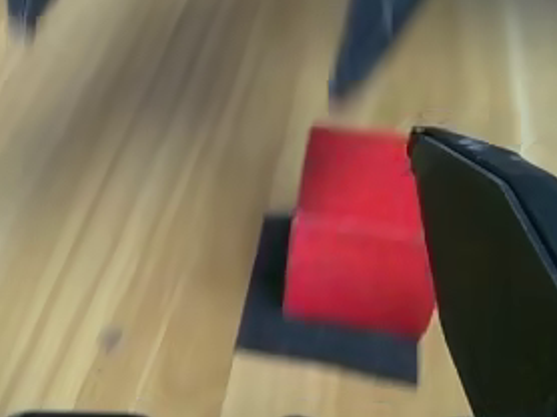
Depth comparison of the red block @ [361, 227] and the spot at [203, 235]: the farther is the spot at [203, 235].
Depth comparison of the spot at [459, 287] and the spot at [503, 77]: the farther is the spot at [503, 77].
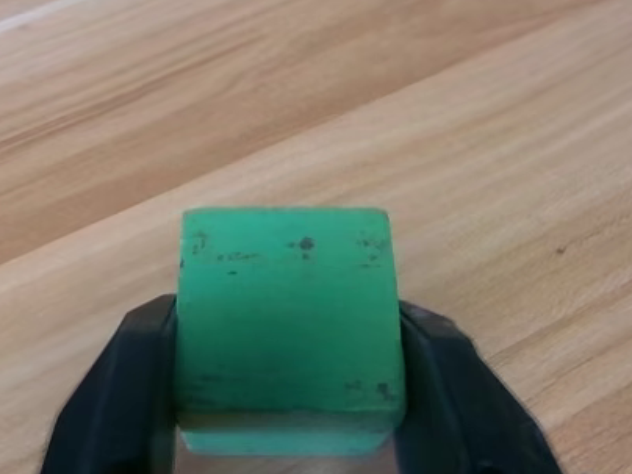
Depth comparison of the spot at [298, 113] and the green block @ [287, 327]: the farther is the spot at [298, 113].
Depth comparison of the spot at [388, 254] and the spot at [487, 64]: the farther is the spot at [487, 64].
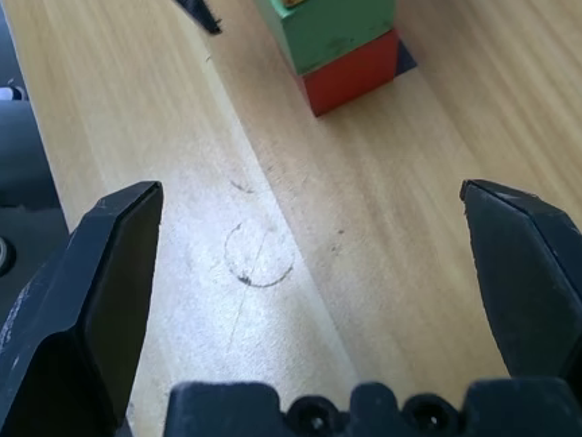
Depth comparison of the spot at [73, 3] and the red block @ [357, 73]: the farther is the spot at [73, 3].
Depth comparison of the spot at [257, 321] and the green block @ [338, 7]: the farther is the spot at [257, 321].
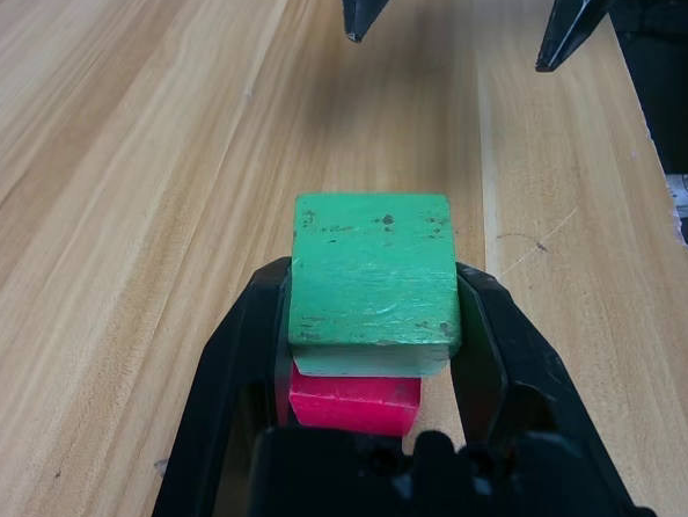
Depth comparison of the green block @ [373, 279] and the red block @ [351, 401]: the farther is the red block.
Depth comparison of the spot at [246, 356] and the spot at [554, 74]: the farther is the spot at [554, 74].
